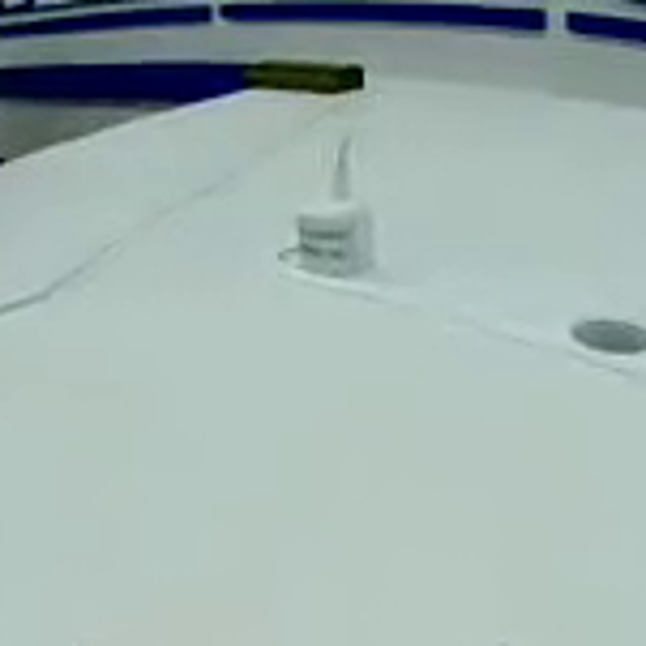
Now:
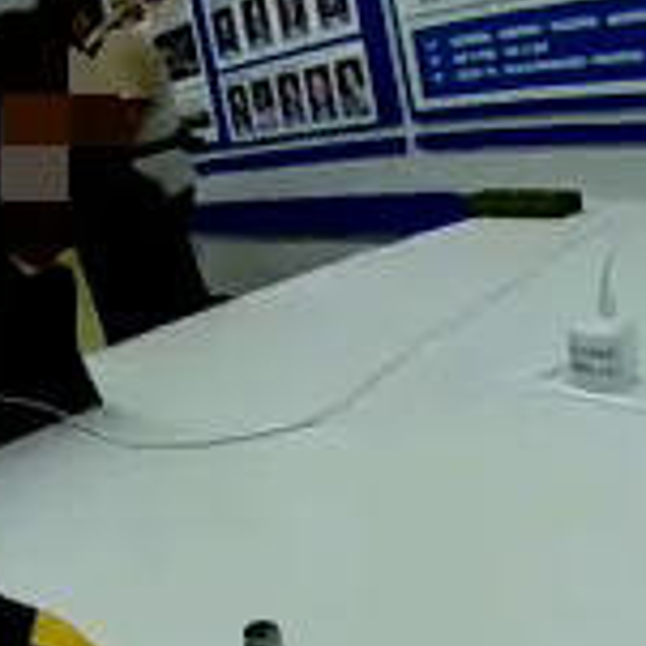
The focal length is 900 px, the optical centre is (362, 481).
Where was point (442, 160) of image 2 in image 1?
[244, 30]
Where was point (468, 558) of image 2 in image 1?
[149, 455]
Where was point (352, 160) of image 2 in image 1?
[154, 27]
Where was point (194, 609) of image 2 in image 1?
out of view
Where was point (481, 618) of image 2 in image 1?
[148, 524]
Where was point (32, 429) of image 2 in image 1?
out of view
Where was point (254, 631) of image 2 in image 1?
out of view
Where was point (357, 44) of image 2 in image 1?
out of view
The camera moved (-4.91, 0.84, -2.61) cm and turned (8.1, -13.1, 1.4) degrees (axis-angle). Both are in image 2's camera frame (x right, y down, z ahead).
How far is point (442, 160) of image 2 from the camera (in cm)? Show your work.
Same point in image 1: (244, 30)
Lens distortion: too large to triangulate
Depth ≈ 290.7 cm
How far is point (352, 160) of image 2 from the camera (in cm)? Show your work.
Same point in image 1: (154, 27)
Lens distortion: too large to triangulate
Depth ≈ 323.9 cm
